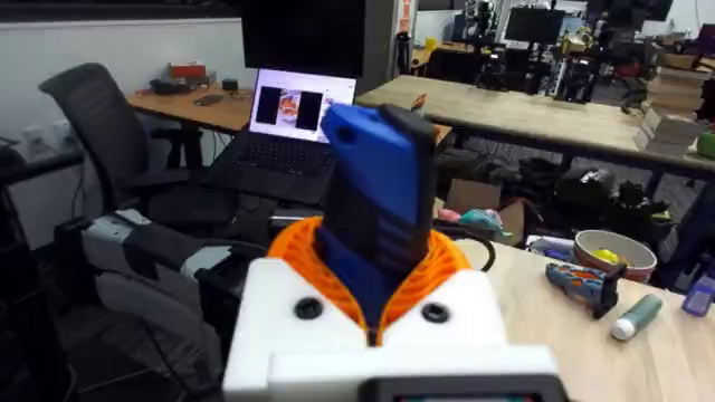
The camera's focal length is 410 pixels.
Give me the depth of the point at 536,229. I need it in m. Use a full sentence.
From where the picture was taken, the point at 536,229 is about 1.13 metres away.
Which one is more in the foreground, the point at 99,130 or the point at 238,44? Use a full sentence.
The point at 99,130 and the point at 238,44 differ in depth, and the closer of them is the point at 99,130.
For this image, determine the depth of the point at 201,266. I need it in m. Use a full sentence.
The distance from the camera to the point at 201,266 is 0.40 metres.
